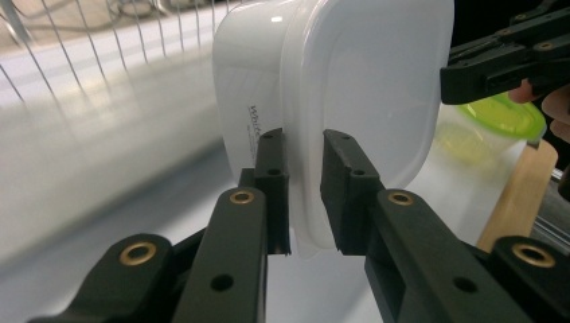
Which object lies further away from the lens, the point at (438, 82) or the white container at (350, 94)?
The point at (438, 82)
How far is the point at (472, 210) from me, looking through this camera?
About 30.4 cm
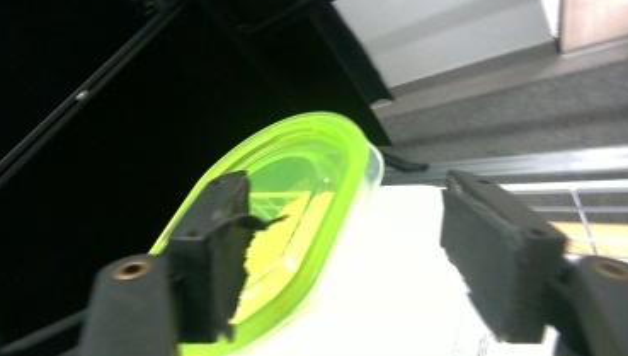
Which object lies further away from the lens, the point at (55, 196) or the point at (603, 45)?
The point at (603, 45)
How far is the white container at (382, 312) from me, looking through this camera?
About 44.1 cm
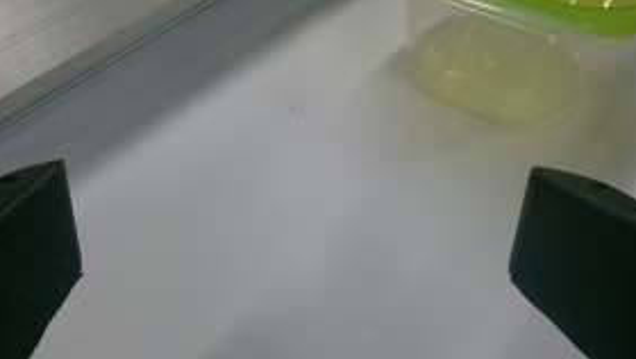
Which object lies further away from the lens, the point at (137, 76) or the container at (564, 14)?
The point at (137, 76)
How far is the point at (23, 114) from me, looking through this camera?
About 19.1 cm
